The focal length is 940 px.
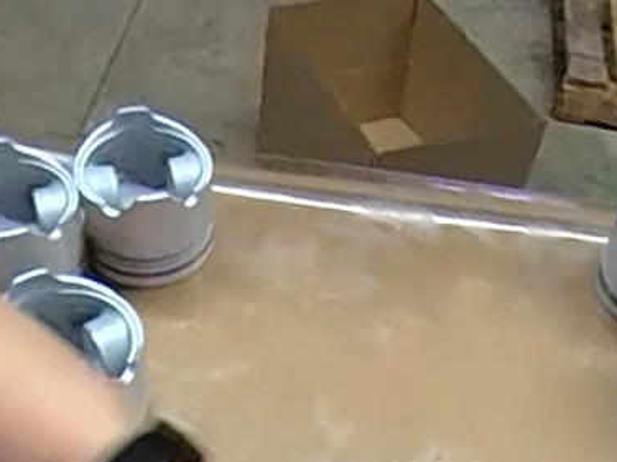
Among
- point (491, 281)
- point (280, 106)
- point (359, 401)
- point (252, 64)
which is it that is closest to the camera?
point (359, 401)

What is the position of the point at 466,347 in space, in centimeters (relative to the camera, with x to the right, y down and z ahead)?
(10.9, 8.1, 64.6)

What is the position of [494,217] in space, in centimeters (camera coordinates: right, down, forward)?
(14.5, -1.0, 72.7)

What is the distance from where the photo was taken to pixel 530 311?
0.673 m

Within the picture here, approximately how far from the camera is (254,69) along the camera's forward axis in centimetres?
217.8

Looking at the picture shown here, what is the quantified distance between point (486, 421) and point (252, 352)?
0.162 m

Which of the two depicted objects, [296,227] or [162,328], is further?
[296,227]

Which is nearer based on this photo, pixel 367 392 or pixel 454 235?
pixel 367 392

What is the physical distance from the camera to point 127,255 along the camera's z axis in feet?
2.097

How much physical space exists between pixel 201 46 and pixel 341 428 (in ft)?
5.918

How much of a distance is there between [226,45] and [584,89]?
0.847m

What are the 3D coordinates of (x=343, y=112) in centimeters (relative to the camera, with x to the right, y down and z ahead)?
(6.2, -21.2, 167.8)

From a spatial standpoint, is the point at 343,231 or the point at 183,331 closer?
the point at 183,331

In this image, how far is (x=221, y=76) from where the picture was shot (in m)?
2.248

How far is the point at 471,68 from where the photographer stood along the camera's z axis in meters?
1.800

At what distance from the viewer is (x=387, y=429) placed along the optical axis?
599 millimetres

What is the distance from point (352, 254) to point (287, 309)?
0.254 ft

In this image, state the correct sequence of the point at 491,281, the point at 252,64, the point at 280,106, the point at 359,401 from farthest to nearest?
the point at 252,64 > the point at 280,106 > the point at 491,281 > the point at 359,401

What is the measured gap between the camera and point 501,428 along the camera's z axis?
0.605m

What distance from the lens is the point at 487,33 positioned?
240.6cm

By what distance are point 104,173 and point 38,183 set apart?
1.72 inches

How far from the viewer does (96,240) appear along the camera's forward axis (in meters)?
0.646

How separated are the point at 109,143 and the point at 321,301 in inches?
7.36
